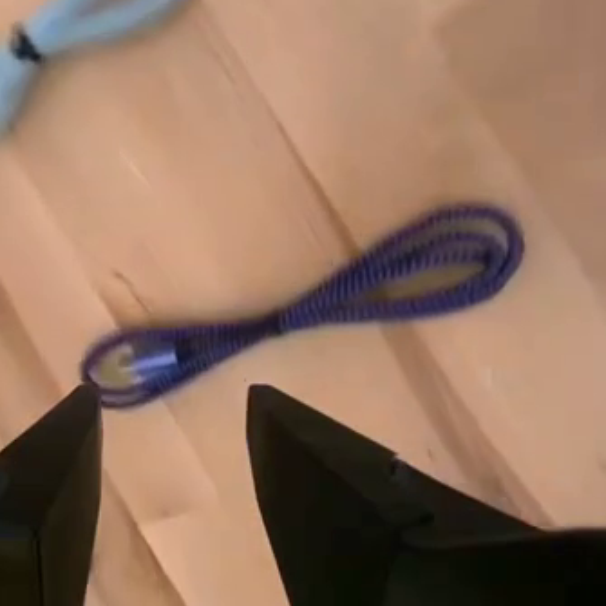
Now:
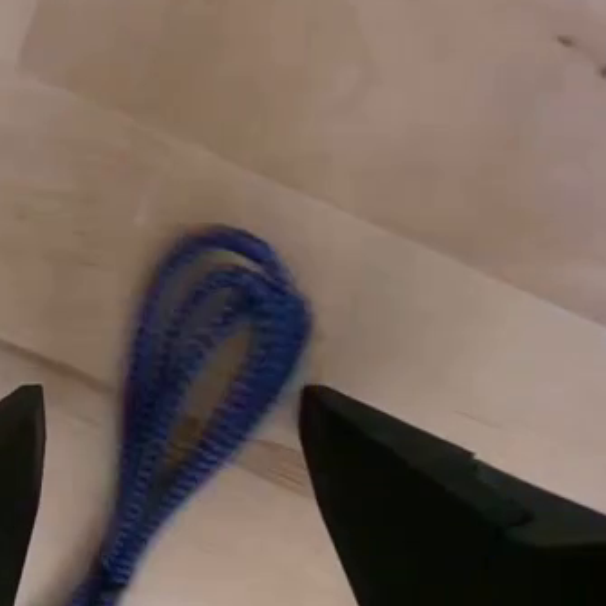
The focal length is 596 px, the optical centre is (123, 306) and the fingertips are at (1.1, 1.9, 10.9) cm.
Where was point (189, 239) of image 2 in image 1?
[476, 204]
